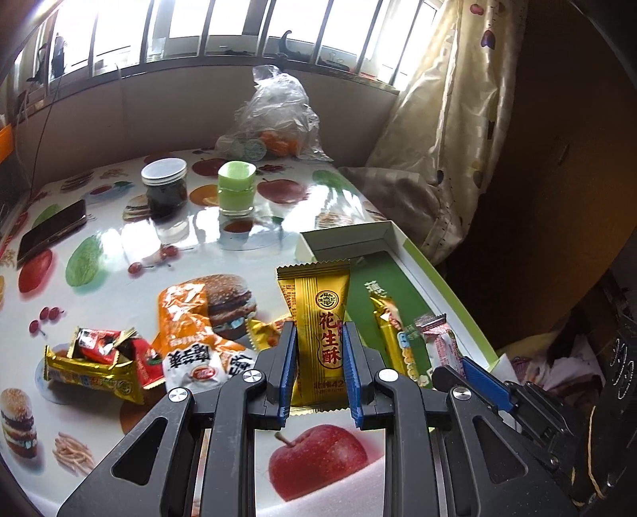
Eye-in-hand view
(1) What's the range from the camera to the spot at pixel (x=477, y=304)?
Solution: The estimated depth of the spot at pixel (x=477, y=304) from the camera is 83.8 centimeters.
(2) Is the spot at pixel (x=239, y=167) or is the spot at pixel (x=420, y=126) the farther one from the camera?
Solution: Depth comparison of the spot at pixel (x=239, y=167) and the spot at pixel (x=420, y=126): the farther is the spot at pixel (x=420, y=126).
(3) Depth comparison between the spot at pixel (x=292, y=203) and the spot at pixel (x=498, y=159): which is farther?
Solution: For the spot at pixel (x=292, y=203) versus the spot at pixel (x=498, y=159), the deeper object is the spot at pixel (x=498, y=159).
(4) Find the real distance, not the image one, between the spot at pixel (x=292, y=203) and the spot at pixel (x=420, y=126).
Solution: Measured in 3D, the distance from the spot at pixel (x=292, y=203) to the spot at pixel (x=420, y=126) is 53.8 centimeters.
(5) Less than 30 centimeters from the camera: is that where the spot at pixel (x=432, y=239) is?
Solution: Nope
